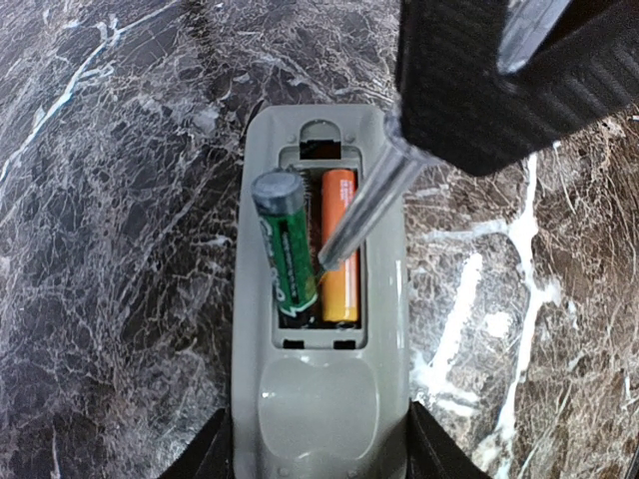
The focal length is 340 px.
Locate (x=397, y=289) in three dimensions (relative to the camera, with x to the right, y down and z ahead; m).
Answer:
(0.023, 0.013, 0.089)

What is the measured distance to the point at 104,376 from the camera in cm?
9.8

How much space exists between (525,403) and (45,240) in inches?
7.72

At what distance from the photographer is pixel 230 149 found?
0.400 ft

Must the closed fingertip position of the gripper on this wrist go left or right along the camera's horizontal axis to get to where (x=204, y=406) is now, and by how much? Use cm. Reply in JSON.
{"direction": "left", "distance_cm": 3.7}

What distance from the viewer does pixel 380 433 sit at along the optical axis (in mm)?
76

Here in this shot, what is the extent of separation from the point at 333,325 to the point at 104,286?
0.270ft

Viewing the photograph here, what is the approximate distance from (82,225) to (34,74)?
11.5 cm

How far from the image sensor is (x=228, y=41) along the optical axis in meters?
0.14

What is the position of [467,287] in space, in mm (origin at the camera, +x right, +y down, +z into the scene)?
(55, 16, 111)

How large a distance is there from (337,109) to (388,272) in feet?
0.18

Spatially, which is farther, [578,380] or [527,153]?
[578,380]

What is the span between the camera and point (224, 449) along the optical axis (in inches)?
3.07

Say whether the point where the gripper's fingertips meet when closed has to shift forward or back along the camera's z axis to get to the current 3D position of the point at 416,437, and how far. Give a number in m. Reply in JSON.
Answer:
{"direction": "back", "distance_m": 0.018}

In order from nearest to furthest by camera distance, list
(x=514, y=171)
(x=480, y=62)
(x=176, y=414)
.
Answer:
(x=480, y=62) < (x=176, y=414) < (x=514, y=171)

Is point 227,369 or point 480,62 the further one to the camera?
point 227,369

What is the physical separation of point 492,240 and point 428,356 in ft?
0.16

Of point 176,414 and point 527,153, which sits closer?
point 527,153

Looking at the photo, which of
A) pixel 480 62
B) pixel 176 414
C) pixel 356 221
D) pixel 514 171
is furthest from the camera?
pixel 514 171

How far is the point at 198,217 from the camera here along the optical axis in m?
0.11

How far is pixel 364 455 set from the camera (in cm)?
7.4

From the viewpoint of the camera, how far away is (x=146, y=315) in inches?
4.12

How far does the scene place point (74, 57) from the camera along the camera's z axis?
137mm

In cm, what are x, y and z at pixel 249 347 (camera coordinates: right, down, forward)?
(-1.6, 2.8, 8.6)

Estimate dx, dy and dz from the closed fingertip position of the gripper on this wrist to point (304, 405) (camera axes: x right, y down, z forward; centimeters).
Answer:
(-0.4, -1.4, -1.5)

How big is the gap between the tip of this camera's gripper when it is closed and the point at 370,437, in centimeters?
2.2

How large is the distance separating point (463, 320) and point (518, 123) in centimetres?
8.8
